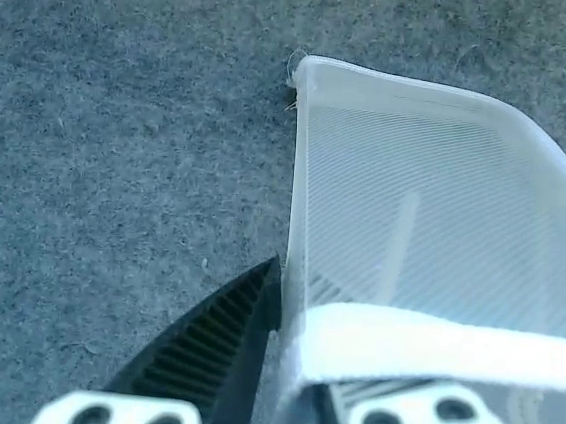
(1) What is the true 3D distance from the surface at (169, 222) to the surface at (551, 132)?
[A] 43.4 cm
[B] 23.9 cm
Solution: B
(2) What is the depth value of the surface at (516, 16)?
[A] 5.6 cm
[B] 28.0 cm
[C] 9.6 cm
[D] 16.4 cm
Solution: B
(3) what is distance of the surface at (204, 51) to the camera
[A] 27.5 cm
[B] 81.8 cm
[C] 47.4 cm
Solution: A
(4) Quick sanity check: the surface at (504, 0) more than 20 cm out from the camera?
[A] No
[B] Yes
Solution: B
